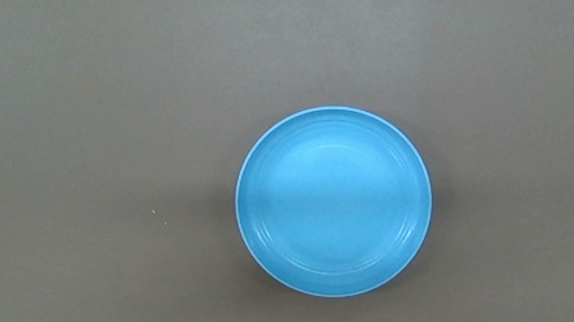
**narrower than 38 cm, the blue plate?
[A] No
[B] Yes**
B

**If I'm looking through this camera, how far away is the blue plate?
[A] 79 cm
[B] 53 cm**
B

